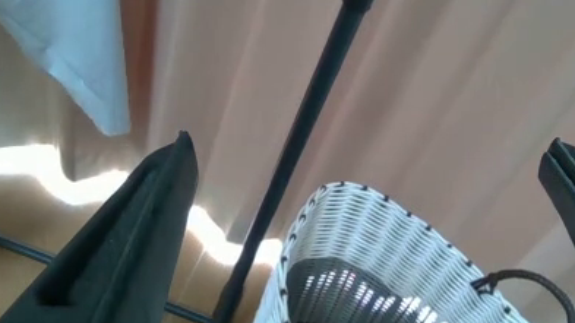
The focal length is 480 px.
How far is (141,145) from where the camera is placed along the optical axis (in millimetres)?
954

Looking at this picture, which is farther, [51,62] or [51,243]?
[51,243]

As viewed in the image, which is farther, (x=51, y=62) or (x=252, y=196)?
(x=252, y=196)

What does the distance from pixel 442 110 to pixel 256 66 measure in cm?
32.0

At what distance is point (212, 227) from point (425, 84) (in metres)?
0.539

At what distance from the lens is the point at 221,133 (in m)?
0.898

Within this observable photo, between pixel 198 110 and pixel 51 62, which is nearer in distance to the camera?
pixel 51 62

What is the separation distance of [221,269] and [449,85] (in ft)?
1.860

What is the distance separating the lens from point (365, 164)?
34.57 inches

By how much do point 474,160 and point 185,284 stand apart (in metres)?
0.596

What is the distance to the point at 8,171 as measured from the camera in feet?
3.195

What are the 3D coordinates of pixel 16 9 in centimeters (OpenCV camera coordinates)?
(-29.6, -16.8, 55.8)

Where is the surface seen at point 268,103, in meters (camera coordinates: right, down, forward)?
(-0.029, -0.101, 0.834)

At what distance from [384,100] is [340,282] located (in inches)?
12.29

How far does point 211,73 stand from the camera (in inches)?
32.34

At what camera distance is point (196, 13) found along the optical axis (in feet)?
2.483

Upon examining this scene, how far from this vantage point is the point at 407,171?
0.873 m

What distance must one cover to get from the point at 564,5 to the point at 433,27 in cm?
18.7

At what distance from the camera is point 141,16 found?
0.782 m

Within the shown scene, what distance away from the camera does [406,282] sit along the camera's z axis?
73.2cm

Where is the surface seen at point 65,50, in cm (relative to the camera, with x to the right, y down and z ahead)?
(-26.2, -13.2, 59.5)
